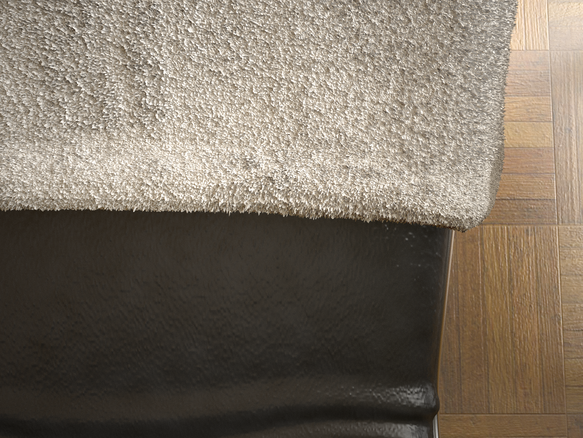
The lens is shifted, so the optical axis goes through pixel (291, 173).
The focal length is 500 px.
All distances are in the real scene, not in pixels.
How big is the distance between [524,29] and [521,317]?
0.42 m

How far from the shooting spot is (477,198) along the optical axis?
1.06ft

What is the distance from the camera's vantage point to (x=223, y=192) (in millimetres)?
308

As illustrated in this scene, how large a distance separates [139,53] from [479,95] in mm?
203

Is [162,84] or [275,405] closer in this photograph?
[162,84]

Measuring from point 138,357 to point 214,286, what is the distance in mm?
84

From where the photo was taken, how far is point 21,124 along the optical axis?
301mm

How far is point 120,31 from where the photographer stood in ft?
0.95

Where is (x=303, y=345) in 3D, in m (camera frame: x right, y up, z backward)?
(0.01, -0.13, -0.37)

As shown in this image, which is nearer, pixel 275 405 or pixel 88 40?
pixel 88 40

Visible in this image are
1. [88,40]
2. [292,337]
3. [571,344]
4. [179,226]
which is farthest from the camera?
[571,344]

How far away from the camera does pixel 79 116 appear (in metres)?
0.30

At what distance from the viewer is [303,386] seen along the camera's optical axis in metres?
0.38

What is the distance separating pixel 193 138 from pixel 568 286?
64 cm

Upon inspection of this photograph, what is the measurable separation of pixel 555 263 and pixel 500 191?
0.42 feet

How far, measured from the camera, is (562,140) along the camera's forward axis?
29.0 inches

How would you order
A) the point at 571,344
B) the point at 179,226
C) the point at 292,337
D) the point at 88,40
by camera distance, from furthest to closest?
1. the point at 571,344
2. the point at 292,337
3. the point at 179,226
4. the point at 88,40

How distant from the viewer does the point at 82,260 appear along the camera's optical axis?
0.35 meters

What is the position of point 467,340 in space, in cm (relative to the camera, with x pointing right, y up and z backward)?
(25, -24, -71)

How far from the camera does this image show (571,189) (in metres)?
0.73

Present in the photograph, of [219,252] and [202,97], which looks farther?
[219,252]

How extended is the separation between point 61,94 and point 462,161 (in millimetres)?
246

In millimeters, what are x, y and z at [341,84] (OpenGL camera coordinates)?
(30, 52, -296)
